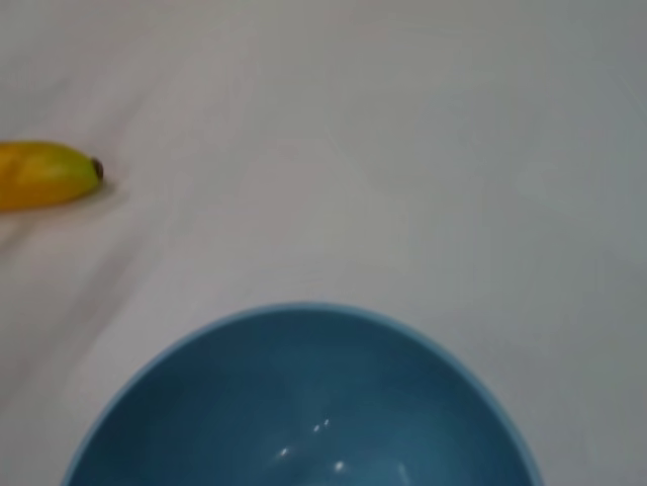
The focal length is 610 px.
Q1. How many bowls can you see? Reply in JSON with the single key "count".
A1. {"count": 1}

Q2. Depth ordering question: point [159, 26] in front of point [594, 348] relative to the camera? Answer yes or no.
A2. No

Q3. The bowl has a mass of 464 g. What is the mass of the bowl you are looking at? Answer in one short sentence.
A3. The bowl has a mass of 464 g.

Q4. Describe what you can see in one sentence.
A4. A blue bowl sits at the bottom of the view on a pale surface, with the end of a yellow-green, banana-like object poking in from the left.

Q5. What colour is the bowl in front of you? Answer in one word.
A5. Blue

